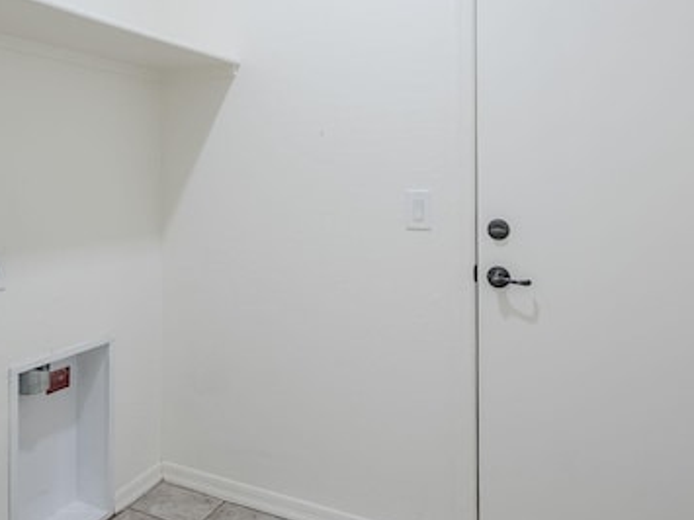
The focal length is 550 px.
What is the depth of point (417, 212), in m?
1.762
